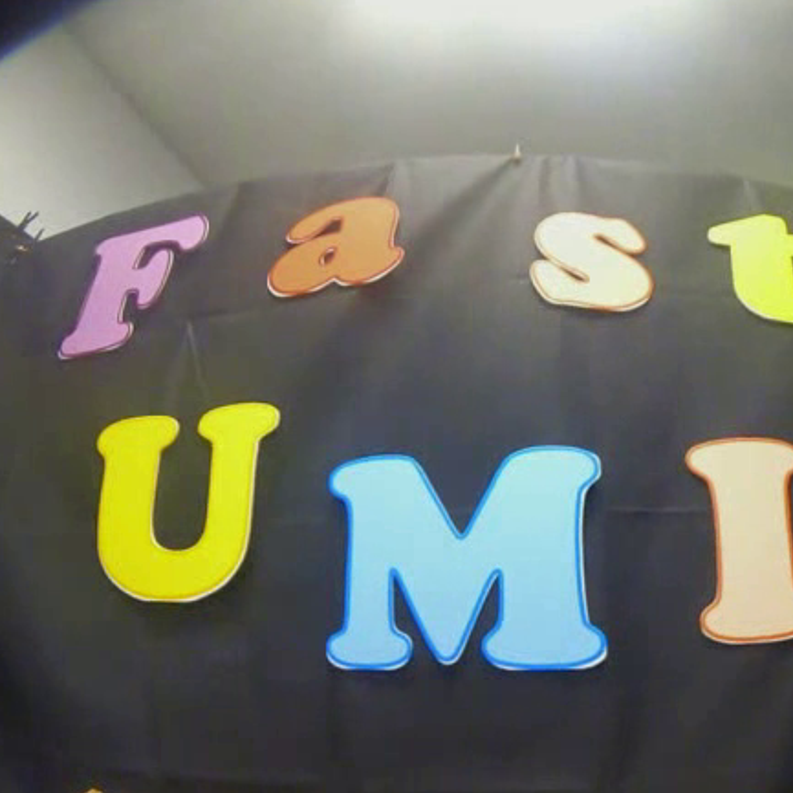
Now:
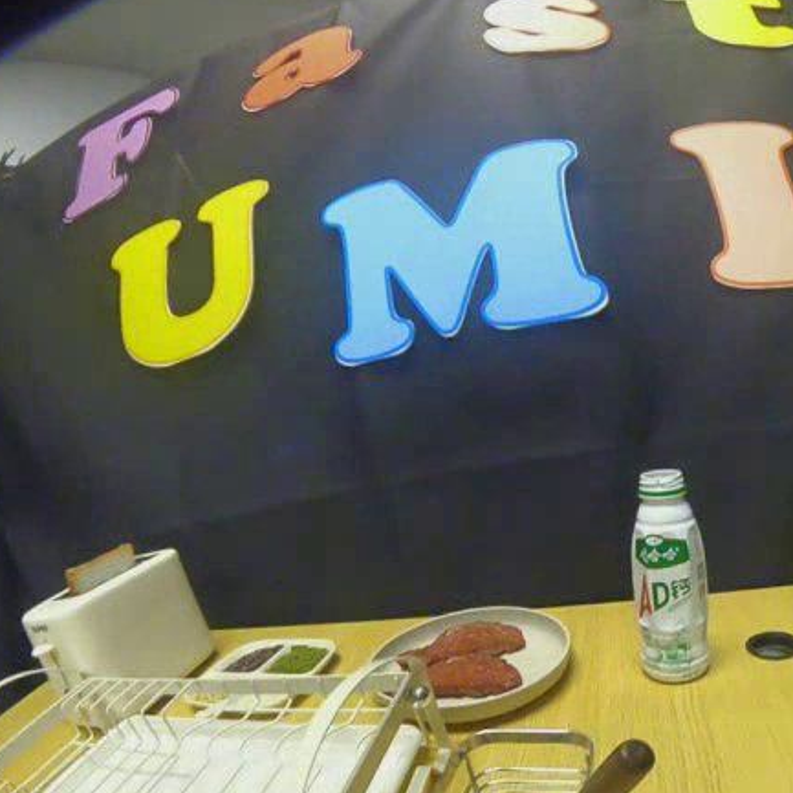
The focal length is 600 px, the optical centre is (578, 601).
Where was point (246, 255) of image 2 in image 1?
[244, 501]
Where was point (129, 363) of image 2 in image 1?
[103, 578]
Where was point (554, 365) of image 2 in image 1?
[544, 701]
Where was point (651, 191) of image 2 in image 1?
[659, 523]
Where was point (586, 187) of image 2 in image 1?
[601, 515]
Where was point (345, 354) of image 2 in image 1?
[337, 654]
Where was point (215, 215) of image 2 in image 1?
[217, 432]
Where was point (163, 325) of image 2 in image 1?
[145, 550]
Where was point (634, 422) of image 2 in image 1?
[612, 766]
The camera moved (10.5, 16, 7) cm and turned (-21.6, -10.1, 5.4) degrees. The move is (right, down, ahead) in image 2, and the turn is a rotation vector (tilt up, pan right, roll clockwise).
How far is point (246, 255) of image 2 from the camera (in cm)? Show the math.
Same point in image 1: (244, 501)
Lens distortion: too large to triangulate
Estimated depth: about 55.6 cm
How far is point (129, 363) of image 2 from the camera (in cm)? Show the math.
Same point in image 1: (103, 578)
Lens distortion: too large to triangulate
Estimated depth: about 61.2 cm
